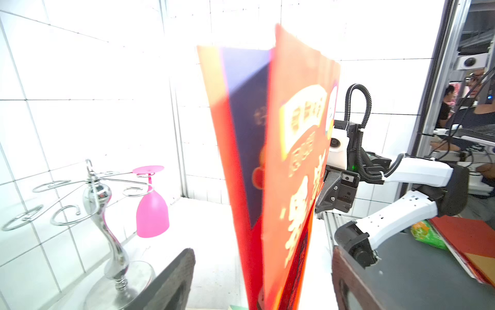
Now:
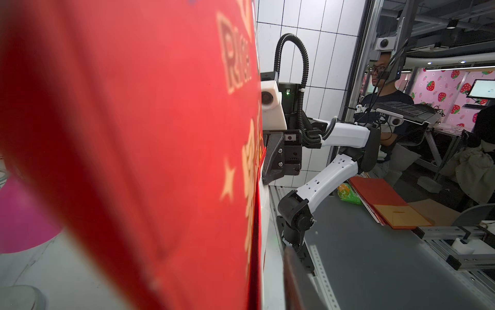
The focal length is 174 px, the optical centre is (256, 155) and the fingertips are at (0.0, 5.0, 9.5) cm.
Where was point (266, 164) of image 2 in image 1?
[321, 197]
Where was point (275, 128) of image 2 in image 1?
[336, 166]
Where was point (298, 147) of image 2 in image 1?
[352, 188]
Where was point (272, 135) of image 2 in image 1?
[331, 172]
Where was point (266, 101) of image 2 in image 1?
[333, 145]
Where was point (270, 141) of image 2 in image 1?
[328, 178]
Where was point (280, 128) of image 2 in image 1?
[340, 167]
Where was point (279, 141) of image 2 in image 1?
[336, 180]
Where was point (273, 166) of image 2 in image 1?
[326, 199]
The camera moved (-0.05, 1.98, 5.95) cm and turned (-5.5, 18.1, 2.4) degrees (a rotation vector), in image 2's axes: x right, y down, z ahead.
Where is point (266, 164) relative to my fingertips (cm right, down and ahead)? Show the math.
In image 1: (321, 197)
Lens distortion: small, but non-square pixels can throw off triangulation
Depth ≈ 22.7 cm
Right of the camera = (x - centre x) × depth / focal length = (266 - 256) × 22.7 / 174 = 1.3 cm
Down from the camera = (y - centre y) × depth / focal length = (164 - 155) × 22.7 / 174 = 1.2 cm
Offset = (right, down, depth) - fingertips = (1.3, 1.2, 22.7) - (0.0, 5.0, 9.5) = (1.3, -3.8, 13.2) cm
Between the fingers? no
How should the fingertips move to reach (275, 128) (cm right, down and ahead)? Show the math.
In image 1: (336, 166)
Lens distortion: small, but non-square pixels can throw off triangulation
Depth ≈ 27.6 cm
Right of the camera ≈ 3.1 cm
Down from the camera ≈ -4.0 cm
Offset = (right, down, depth) - fingertips = (3.1, -4.0, 27.6) - (0.0, 5.0, 9.5) = (3.1, -9.0, 18.1) cm
Between the fingers? no
